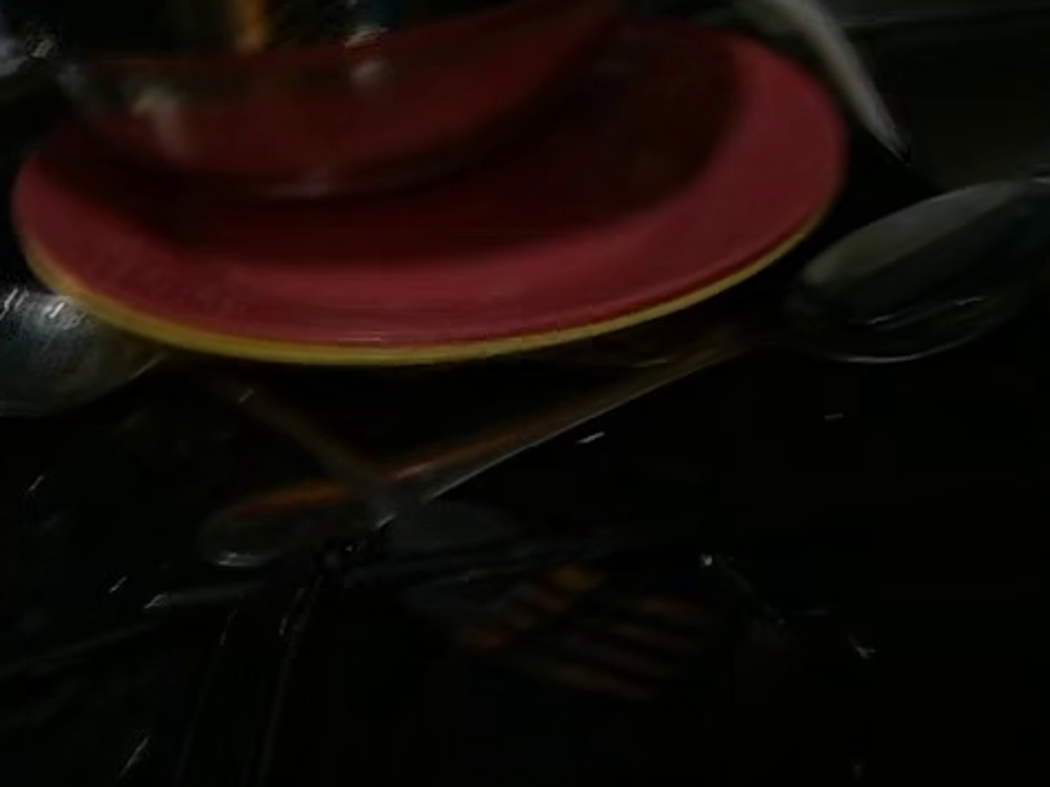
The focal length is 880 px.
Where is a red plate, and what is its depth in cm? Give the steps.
Location: (695, 155)
Edges: (53, 281), (842, 138)
Size in the image = sqrt((842 - 53)^2 + (281 - 138)^2) = 802 px
Physical size ≈ 19.1 cm
Distance = focal length * physical size / size in the image = 880 * 19.1 / 802 = 21.0 cm
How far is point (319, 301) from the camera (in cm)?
20.4
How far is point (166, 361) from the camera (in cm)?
20.5
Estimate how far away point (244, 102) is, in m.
0.187
